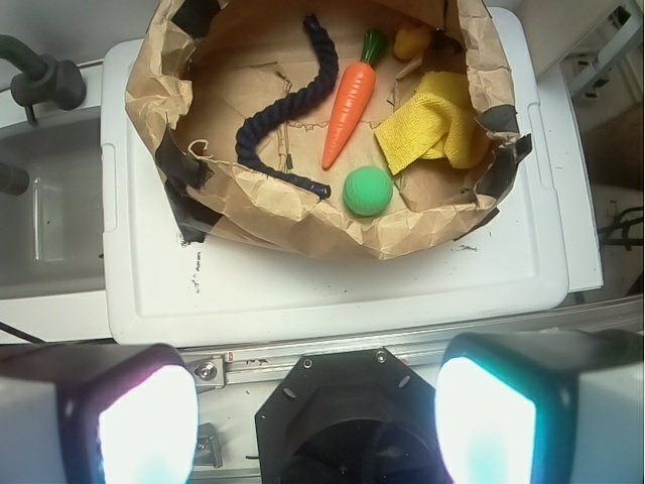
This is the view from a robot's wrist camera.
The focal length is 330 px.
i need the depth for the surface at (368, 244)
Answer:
about 18.1 centimetres
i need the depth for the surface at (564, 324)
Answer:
about 28.2 centimetres
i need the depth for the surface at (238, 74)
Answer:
about 29.1 centimetres
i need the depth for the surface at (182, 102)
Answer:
about 19.9 centimetres
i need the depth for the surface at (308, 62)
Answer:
about 29.0 centimetres
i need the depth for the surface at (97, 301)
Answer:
about 30.0 centimetres
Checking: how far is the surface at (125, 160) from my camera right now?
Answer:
about 29.4 centimetres
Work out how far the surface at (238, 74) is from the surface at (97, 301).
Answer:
about 24.5 centimetres
